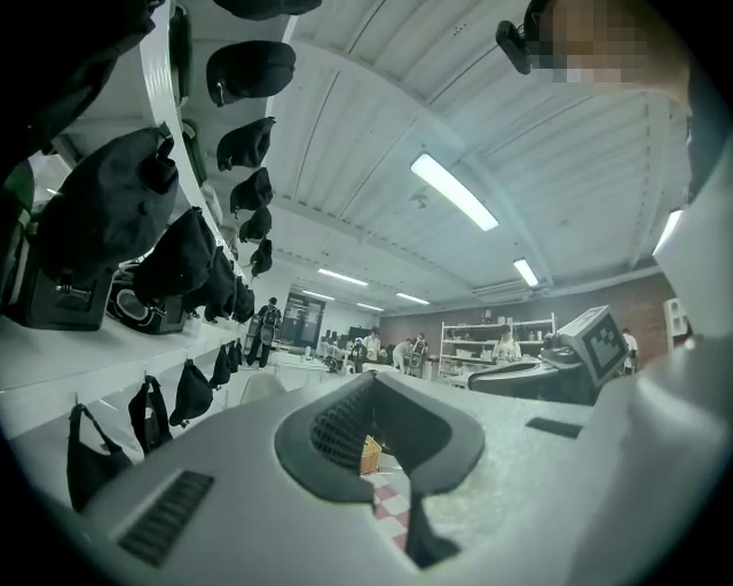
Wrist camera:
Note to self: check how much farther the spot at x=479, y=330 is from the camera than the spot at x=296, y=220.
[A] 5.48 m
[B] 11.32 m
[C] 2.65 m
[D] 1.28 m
D
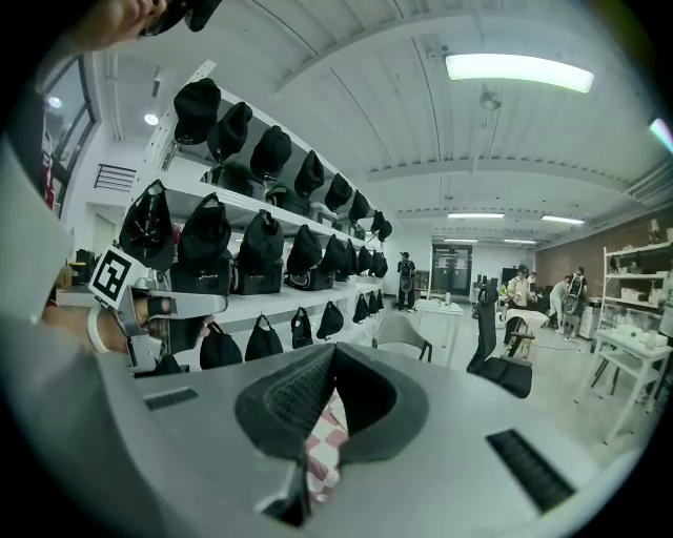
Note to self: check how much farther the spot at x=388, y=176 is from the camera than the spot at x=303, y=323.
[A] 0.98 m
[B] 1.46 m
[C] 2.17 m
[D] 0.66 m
B
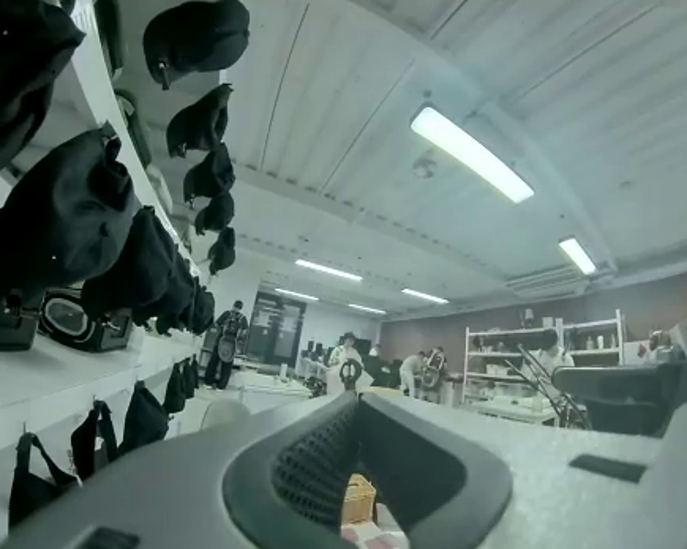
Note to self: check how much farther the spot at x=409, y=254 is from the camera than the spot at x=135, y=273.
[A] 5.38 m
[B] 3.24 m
B
